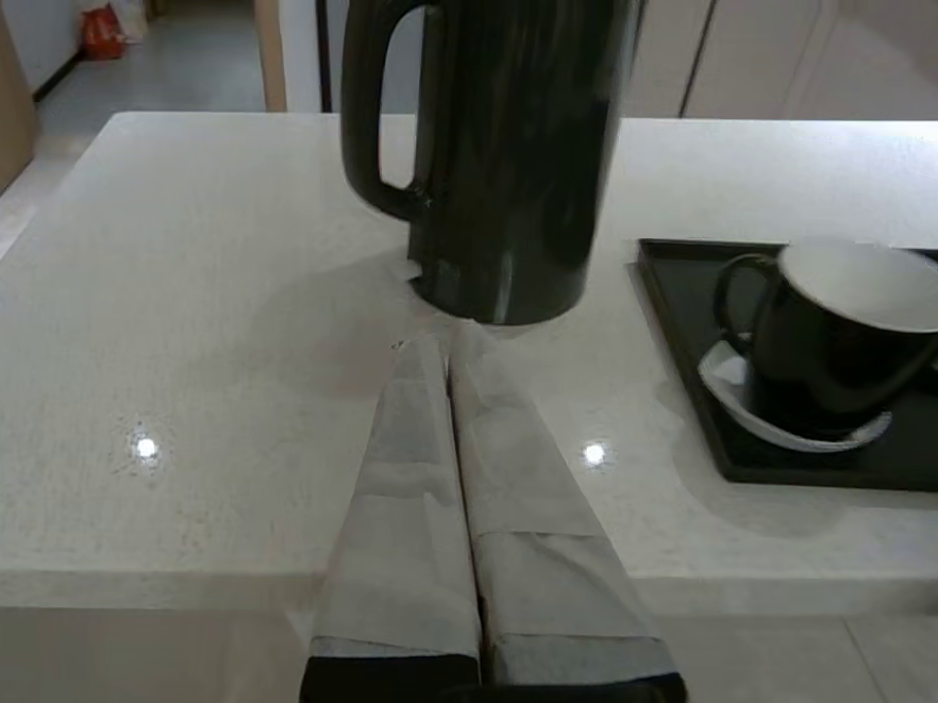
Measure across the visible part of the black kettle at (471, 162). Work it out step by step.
Physical size ≈ 16.5 cm
Edges: (344, 162), (607, 162)
Size in pixels = 607 − 344 = 263 px
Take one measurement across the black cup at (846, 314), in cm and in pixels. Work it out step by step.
Physical size ≈ 9.8 cm
Edges: (821, 241), (881, 411)
Size in pixels = √((881 − 821)² + (411 − 241)²) = 180 px
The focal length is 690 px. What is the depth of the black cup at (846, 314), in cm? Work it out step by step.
Depth = focal length × physical size ÷ size in pixels = 690 × 9.8 ÷ 180 = 37.6 cm
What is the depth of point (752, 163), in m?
0.685
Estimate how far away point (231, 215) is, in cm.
58.7
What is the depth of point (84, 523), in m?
0.354
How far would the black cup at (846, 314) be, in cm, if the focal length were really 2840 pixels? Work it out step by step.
Depth = focal length × physical size ÷ size in pixels = 2840 × 9.8 ÷ 180 = 154.6 cm
